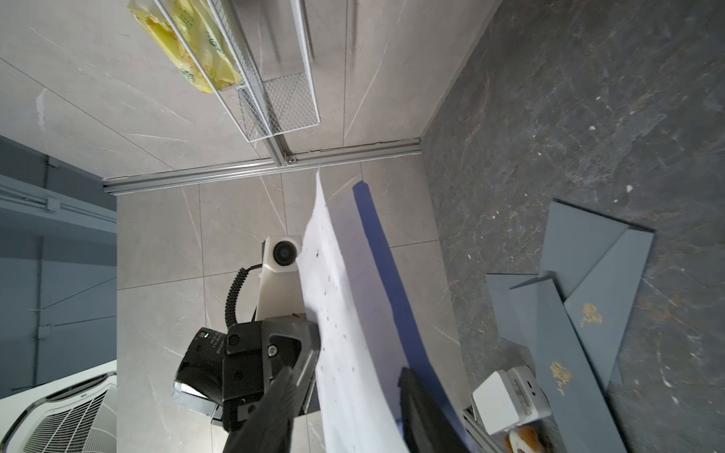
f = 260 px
Question: How far away from the viewer does the dark blue envelope located at (378, 246) sit?
Answer: 114 millimetres.

Question: What's the camera's distance to the spot at pixel (569, 165)?
Answer: 321 millimetres.

Question: I'm trying to tell which is farther from the camera, the spot at pixel (630, 295) or the spot at pixel (129, 119).
Answer: The spot at pixel (129, 119).

Question: What's the depth to the spot at pixel (290, 243)?
Answer: 237 millimetres.

Question: What's the distance from my viewpoint to the spot at pixel (233, 149)?
Answer: 697 millimetres.

